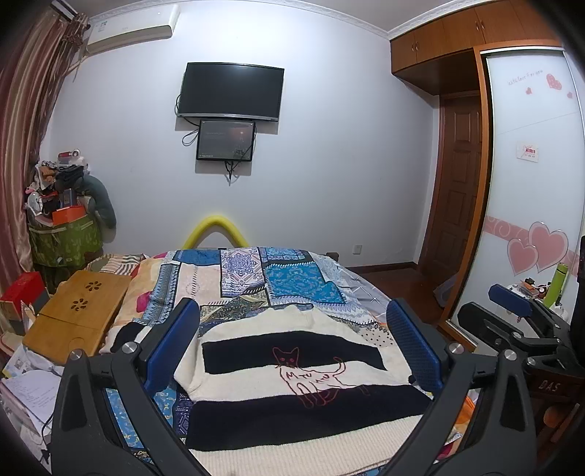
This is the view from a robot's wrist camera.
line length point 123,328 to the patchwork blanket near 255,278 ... 518 millimeters.
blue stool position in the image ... No blue stool visible.
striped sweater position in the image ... 292,369
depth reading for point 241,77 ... 1289 millimeters.
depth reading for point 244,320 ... 506 millimeters.
